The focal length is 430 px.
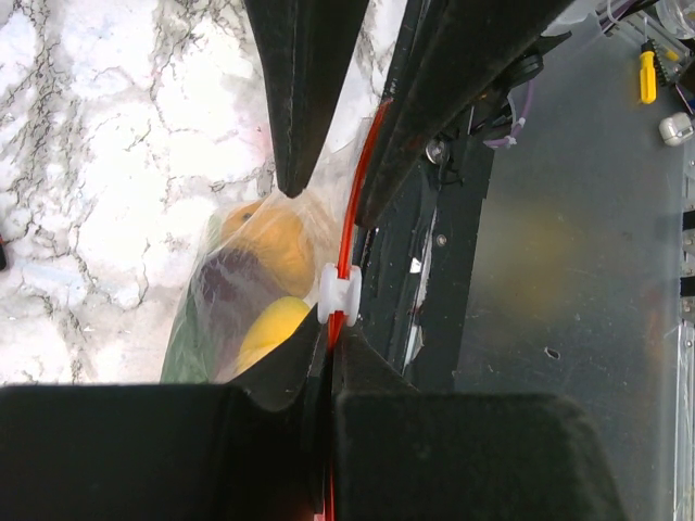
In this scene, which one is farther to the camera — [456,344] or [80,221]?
[456,344]

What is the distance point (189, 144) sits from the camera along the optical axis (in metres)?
0.357

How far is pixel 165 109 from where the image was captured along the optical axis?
0.353 meters

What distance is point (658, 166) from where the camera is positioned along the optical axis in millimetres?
656

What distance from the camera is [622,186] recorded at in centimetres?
60.8

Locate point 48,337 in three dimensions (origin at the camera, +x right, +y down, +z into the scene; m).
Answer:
(-0.212, 0.050, 0.295)

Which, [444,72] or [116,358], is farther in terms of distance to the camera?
[116,358]

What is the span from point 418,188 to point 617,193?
0.342 metres

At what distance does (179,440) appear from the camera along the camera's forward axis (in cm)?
3.0

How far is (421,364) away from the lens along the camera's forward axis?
1.376 feet

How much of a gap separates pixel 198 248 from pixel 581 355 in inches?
18.16

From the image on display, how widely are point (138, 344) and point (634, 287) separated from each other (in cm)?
61.7

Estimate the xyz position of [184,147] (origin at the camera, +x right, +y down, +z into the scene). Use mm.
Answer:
(-139, -100, 355)

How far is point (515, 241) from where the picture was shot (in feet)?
1.637

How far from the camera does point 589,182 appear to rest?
57.6cm

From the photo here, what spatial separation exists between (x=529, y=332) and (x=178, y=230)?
389 mm

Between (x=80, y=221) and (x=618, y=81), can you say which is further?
(x=618, y=81)
